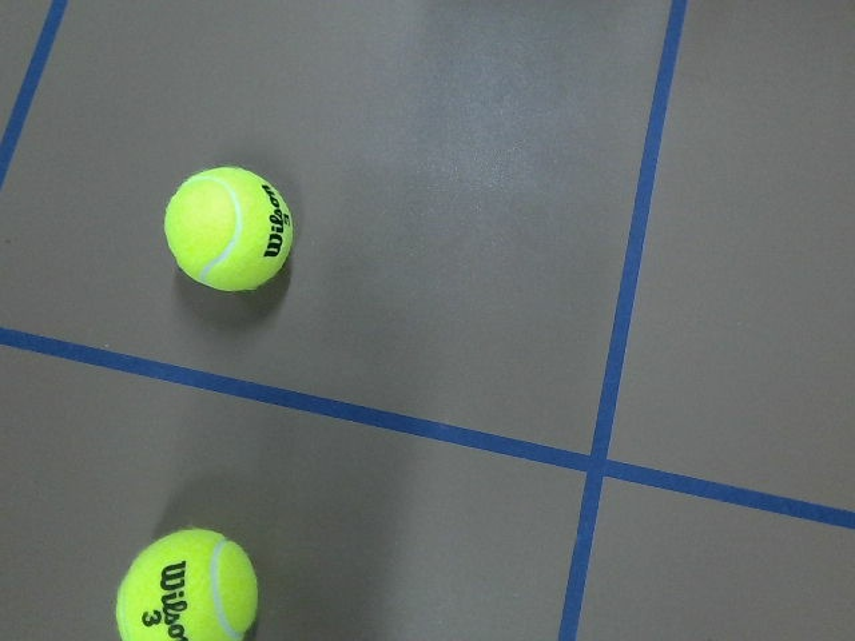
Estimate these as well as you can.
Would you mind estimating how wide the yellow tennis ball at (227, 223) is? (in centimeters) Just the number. 6.6
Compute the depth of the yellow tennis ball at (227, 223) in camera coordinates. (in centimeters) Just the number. 32.0
